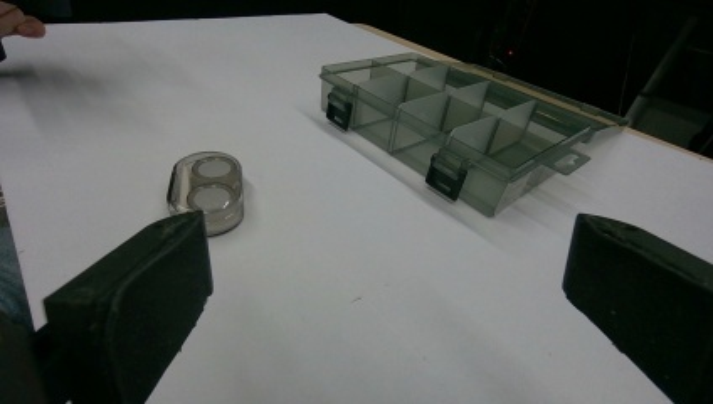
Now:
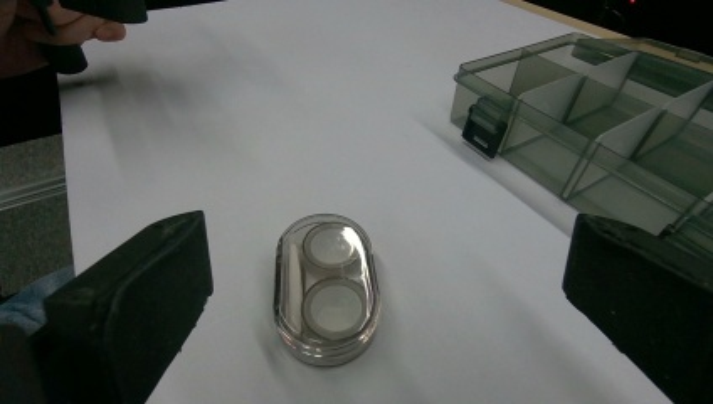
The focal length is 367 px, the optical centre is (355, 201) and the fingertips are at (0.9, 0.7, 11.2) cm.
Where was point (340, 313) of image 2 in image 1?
[215, 201]
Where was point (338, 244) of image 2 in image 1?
[219, 167]
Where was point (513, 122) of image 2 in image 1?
[357, 103]
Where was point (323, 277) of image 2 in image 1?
[205, 183]
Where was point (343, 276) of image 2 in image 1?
[220, 183]
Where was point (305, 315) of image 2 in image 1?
[189, 201]
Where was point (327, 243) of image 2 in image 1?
[210, 167]
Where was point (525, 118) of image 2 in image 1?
[364, 100]
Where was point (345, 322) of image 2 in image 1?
[218, 205]
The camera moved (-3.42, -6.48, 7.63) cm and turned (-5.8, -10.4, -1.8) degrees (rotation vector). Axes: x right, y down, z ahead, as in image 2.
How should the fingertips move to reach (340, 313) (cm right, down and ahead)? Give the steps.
In image 1: (215, 201)
Lens distortion: small
Without the rotation = (215, 201) rotated by (5.8, 10.4, 1.8) degrees = (287, 161)
Shift in y = 161 - 313 = -152 px
Pixels from centre = 161 - 201 = -40 px
Depth = (focal length * move down - pixels from centre * move ahead) / shift = (367 * (-6.48) - (-40) * 7.63) / (-152) = (-2378.16 - (-305.2)) / (-152) = -2072.96 / (-152) = 13.6 cm
Right of the camera = (x - centre x) * depth / focal length = (340 - 355) * 13.6 / 367 = -0.6 cm
Down from the camera = (y - centre y) * depth / focal length = (313 - 201) * 13.6 / 367 = 4.2 cm
Offset = (right, down, depth) - fingertips = (-0.6, 4.2, 13.6) - (0.9, 0.7, 11.2) = (-1.5, 3.5, 2.4) cm
Between the fingers? no
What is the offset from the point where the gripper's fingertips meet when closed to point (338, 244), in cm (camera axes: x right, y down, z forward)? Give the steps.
In image 1: (219, 167)
Lens distortion: small
Without the rotation = (219, 167) rotated by (5.8, 10.4, 1.8) degrees = (291, 128)
Shift in y = 128 - 244 = -116 px
Pixels from centre = 128 - 201 = -73 px
Depth = (focal length * move down - pixels from centre * move ahead) / shift = (367 * (-6.48) - (-73) * 7.63) / (-116) = (-2378.16 - (-556.99)) / (-116) = -1821.17 / (-116) = 15.7 cm
Right of the camera = (x - centre x) * depth / focal length = (338 - 355) * 15.7 / 367 = -0.7 cm
Down from the camera = (y - centre y) * depth / focal length = (244 - 201) * 15.7 / 367 = 1.8 cm
Offset = (right, down, depth) - fingertips = (-0.7, 1.8, 15.7) - (0.9, 0.7, 11.2) = (-1.6, 1.1, 4.5) cm
Between the fingers? no
